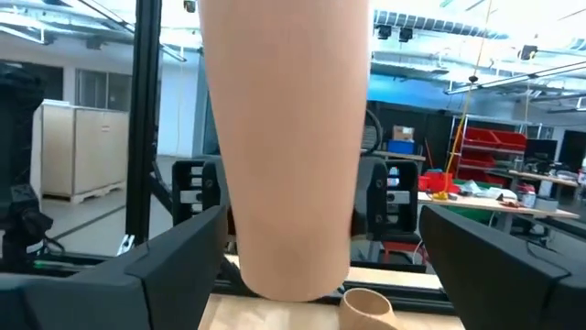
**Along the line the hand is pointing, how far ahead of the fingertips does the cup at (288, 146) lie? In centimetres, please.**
roughly 0.8cm

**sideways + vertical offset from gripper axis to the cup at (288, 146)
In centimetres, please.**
1.3cm left; 2.5cm up

